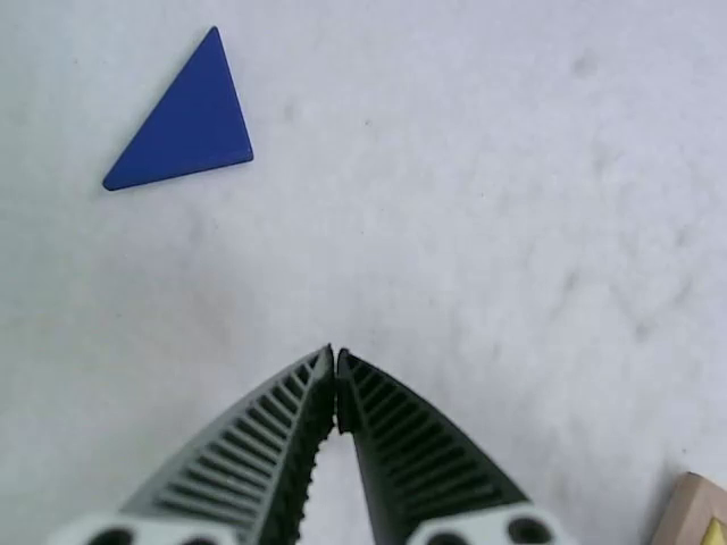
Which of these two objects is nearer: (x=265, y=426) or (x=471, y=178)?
(x=265, y=426)

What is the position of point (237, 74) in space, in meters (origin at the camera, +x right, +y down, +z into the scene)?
(-0.044, -0.070, 0.180)

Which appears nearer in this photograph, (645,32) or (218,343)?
(218,343)

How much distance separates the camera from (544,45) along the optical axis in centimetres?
19.8

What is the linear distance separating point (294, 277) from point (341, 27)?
9.4 cm

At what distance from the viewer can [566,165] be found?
192mm

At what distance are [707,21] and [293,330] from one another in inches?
8.28

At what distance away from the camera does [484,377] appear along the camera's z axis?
0.576 feet

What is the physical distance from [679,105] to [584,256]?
0.249 feet

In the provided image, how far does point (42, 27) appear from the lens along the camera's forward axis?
17.3cm

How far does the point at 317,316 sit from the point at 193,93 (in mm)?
84

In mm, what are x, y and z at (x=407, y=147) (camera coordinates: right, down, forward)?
(16, -45, 184)

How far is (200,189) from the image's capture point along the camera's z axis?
6.77 inches

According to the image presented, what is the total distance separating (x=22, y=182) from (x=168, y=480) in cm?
12.9

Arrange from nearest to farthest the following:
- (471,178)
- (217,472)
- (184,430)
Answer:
(217,472)
(184,430)
(471,178)

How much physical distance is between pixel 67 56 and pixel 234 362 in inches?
4.62

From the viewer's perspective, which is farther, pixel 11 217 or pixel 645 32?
pixel 645 32

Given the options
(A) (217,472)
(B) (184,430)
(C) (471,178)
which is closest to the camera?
(A) (217,472)

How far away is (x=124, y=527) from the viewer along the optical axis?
0.072 metres

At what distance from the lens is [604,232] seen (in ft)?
0.622

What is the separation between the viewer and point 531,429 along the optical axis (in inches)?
6.89

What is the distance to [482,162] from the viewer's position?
18.7cm

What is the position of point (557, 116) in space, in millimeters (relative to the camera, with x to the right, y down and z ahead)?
(73, -59, 194)
